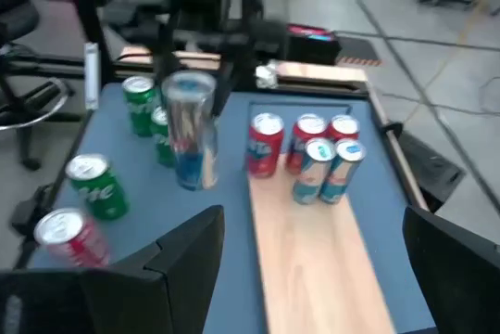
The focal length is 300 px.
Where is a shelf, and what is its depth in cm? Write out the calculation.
Location: (305, 250)
Edge pixels: (258, 254), (363, 240)
Size in pixels = √((363 - 258)² + (254 - 240)²) = 106 px
Physical size ≈ 19.6 cm
Depth = focal length · physical size / size in pixels = 300 · 19.6 / 106 = 55.5 cm
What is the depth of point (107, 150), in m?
0.64
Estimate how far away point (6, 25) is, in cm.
111.7
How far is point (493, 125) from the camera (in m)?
2.59
